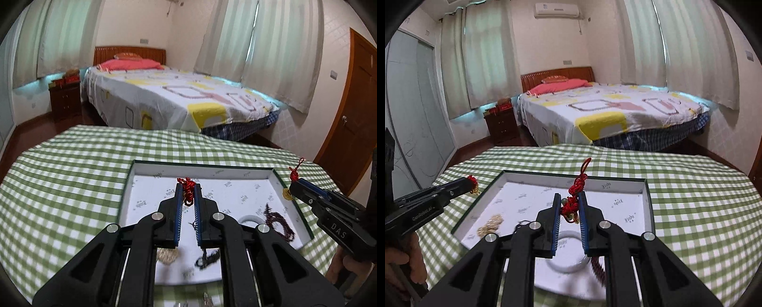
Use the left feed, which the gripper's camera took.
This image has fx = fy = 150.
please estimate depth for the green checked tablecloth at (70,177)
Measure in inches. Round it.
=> 9 inches
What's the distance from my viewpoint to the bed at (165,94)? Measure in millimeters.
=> 557 millimeters
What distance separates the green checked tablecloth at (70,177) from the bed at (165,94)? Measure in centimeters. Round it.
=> 46 centimeters
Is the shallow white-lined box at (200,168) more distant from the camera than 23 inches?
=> no
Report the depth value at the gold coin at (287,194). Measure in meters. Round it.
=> 0.16 meters
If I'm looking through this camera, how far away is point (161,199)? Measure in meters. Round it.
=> 0.24 meters
